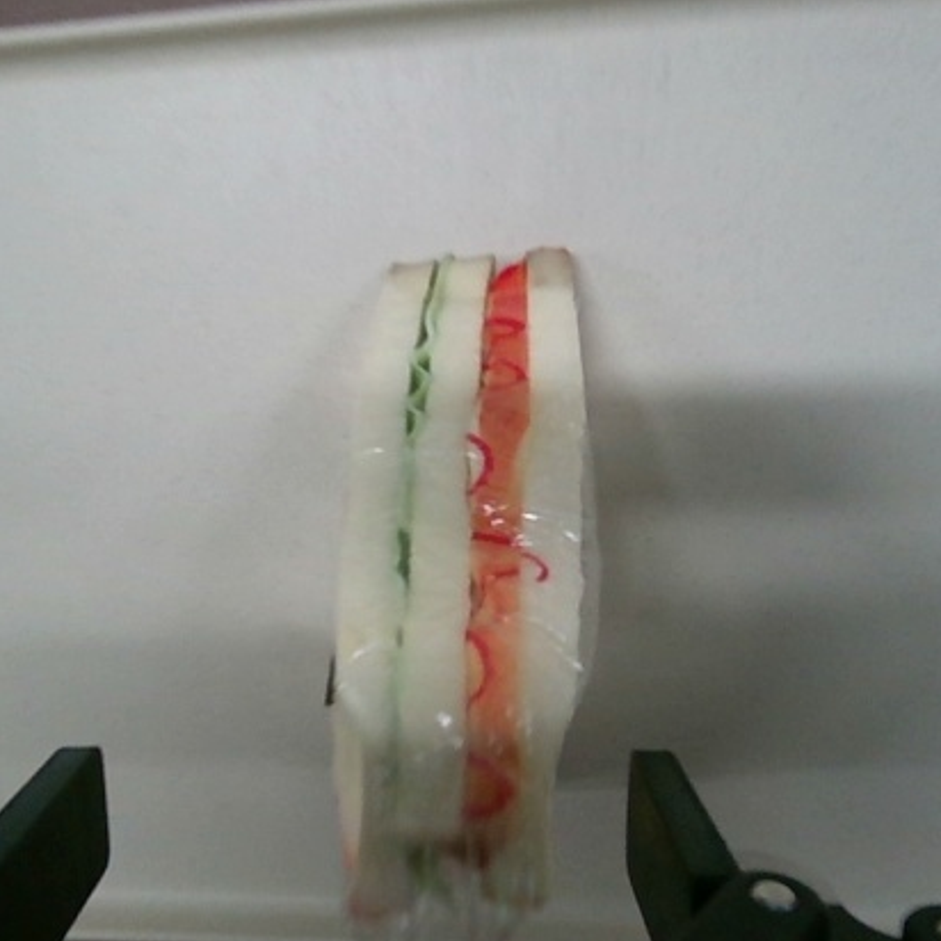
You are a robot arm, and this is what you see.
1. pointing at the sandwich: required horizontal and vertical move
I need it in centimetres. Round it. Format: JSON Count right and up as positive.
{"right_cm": 2, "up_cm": 3}
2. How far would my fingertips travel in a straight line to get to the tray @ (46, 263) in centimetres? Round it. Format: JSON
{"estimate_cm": 16}
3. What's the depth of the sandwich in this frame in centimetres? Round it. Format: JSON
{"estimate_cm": 15}
